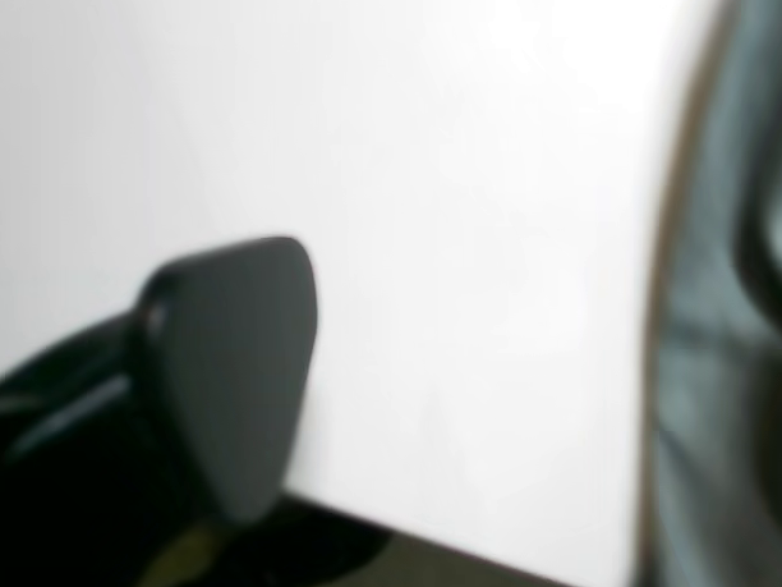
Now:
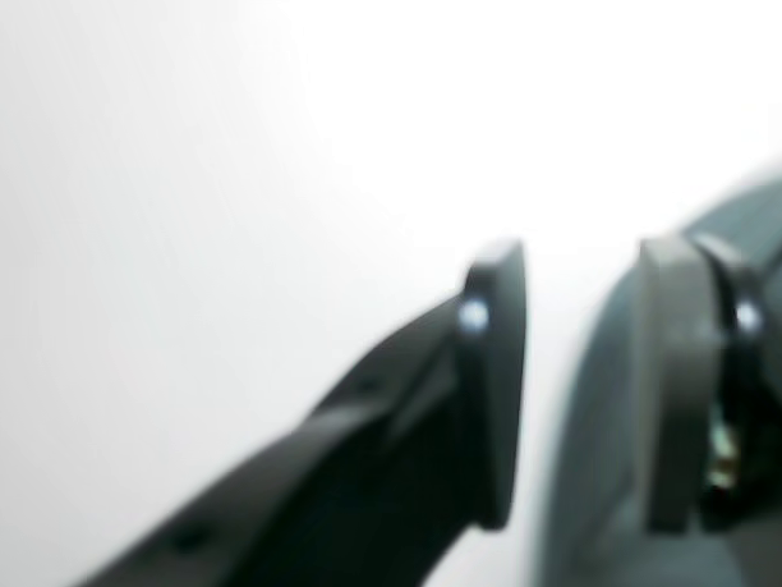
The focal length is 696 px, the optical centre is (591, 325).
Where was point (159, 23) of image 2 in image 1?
out of view
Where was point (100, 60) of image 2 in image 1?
out of view
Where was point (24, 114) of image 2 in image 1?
out of view
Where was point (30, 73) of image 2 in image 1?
out of view
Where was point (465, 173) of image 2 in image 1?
out of view
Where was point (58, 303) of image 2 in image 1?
out of view
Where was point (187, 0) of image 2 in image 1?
out of view
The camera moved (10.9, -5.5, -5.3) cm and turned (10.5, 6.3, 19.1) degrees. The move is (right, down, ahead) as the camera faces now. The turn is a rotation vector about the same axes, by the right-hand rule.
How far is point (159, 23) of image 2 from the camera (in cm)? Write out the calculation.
Match in image 1: out of view, so can't triangulate
Depth by eye ≈ 21.3 cm
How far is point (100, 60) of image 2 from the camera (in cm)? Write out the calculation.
Match in image 1: out of view, so can't triangulate
Depth by eye ≈ 21.2 cm
